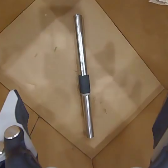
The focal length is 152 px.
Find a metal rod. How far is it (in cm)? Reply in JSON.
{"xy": [81, 56], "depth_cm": 26.3}
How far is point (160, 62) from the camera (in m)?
0.246
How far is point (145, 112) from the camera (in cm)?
30.8
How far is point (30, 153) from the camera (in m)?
0.073
